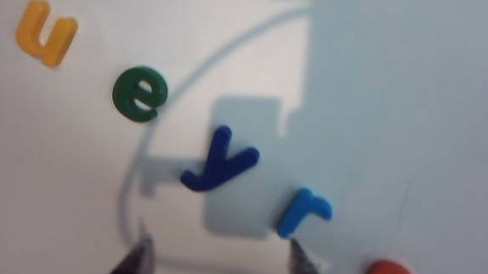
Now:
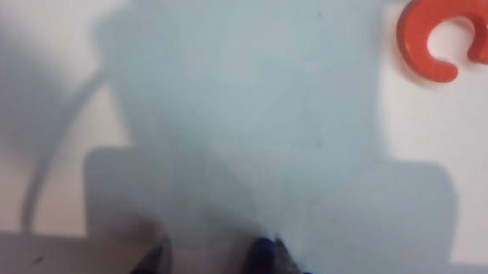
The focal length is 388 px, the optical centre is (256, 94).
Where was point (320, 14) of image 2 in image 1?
out of view
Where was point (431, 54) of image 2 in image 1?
out of view
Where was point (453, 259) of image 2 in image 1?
out of view
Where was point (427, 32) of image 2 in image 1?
out of view
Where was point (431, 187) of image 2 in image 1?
out of view
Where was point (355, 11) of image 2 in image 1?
out of view
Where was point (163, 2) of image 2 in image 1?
out of view
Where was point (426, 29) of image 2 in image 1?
out of view
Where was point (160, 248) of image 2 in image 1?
on the gripper
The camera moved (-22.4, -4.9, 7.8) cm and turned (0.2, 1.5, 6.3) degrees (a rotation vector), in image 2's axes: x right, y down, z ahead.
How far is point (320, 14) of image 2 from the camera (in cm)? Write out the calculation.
Match in image 1: out of view, so can't triangulate
Estimated depth ≈ 9.6 cm
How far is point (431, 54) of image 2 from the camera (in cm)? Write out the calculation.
Match in image 1: out of view, so can't triangulate
Estimated depth ≈ 9.5 cm
